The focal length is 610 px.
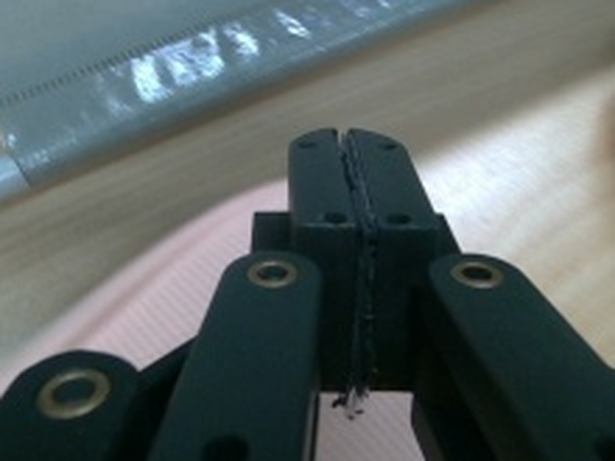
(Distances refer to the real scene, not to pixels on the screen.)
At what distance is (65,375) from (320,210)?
0.040 meters

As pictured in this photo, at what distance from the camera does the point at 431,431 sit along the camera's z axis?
0.080m

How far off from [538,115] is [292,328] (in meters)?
0.154

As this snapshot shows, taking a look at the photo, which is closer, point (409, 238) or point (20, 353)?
point (409, 238)

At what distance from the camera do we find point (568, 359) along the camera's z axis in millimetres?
63

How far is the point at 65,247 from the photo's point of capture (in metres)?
0.166

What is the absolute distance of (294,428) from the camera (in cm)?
5.5

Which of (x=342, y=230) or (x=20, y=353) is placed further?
(x=20, y=353)

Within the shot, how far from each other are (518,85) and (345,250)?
13.9 cm

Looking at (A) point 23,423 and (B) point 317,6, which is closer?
(A) point 23,423

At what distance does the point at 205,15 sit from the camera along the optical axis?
0.636 ft

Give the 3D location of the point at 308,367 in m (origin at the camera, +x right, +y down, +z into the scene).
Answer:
(0.000, 0.014, 0.063)

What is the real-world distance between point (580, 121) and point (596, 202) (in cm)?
2.8

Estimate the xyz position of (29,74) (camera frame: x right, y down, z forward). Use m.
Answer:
(-0.085, -0.048, 0.181)

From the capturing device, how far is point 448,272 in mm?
78

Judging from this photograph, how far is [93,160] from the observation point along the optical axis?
17.5 cm

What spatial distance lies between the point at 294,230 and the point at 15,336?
0.106m

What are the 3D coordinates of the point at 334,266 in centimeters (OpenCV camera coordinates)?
(0.4, 0.5, 8.5)

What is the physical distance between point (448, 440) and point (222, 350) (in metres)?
0.032

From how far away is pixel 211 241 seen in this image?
164 mm

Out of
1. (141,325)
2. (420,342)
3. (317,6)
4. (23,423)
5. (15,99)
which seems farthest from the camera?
(317,6)

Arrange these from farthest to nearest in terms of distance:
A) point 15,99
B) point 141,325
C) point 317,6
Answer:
point 317,6 > point 15,99 > point 141,325

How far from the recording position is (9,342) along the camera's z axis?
0.156 meters
